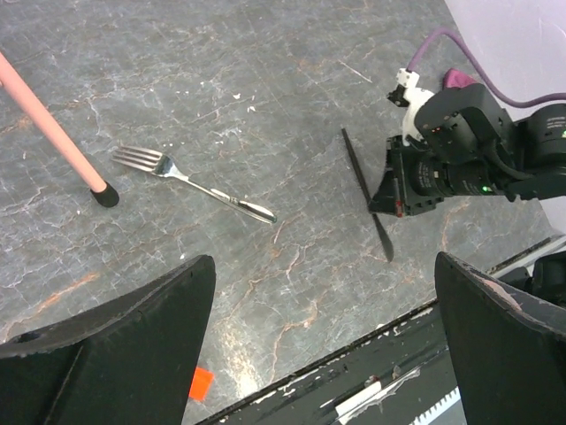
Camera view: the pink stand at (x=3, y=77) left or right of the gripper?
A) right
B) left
B)
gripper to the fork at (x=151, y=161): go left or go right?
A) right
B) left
B)
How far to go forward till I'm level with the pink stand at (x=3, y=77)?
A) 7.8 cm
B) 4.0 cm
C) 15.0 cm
C)
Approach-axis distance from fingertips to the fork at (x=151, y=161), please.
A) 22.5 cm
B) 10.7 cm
A)
